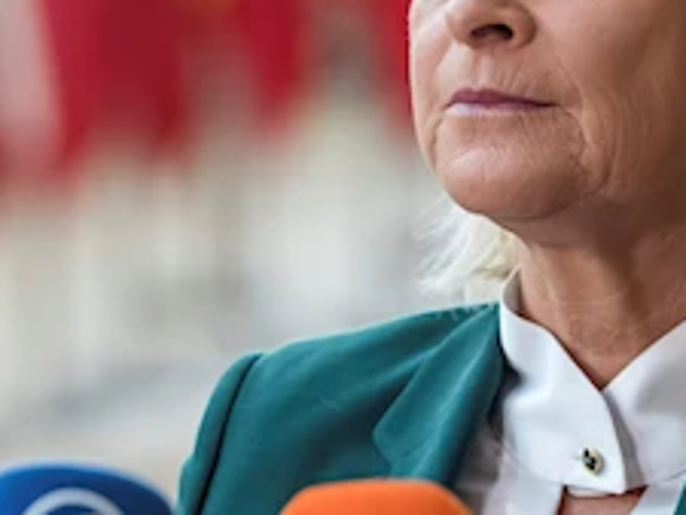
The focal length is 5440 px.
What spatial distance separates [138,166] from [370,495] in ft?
46.8

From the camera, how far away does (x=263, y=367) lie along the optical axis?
189 inches

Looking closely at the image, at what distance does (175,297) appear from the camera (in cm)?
1910

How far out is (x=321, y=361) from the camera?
4.78 m

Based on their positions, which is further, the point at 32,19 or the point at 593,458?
the point at 32,19

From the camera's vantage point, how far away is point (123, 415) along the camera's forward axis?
53.7 ft

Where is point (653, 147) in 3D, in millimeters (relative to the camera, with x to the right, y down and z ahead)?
(243, -86, 4245)

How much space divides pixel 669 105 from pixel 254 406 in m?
0.61

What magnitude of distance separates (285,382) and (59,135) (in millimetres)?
10131

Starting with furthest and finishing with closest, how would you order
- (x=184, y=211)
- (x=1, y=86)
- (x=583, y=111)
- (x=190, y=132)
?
(x=184, y=211)
(x=190, y=132)
(x=1, y=86)
(x=583, y=111)

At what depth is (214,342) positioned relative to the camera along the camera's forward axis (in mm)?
18009

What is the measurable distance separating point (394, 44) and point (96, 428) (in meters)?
1.61

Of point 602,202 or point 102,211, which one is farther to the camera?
point 102,211

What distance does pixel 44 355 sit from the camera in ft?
58.1

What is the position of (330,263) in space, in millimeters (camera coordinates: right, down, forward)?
(-46, 23, 20676)

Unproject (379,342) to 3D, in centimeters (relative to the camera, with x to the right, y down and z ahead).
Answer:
(3, 8, 485)

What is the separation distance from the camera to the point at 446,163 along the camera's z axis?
4175mm

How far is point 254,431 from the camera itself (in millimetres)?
4656

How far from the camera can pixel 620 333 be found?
4416mm

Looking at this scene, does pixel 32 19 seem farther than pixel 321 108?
No

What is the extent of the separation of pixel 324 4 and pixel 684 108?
45.4 feet

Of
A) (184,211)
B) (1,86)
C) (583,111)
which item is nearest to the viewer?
(583,111)

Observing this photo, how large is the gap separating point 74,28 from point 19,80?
0.77 feet
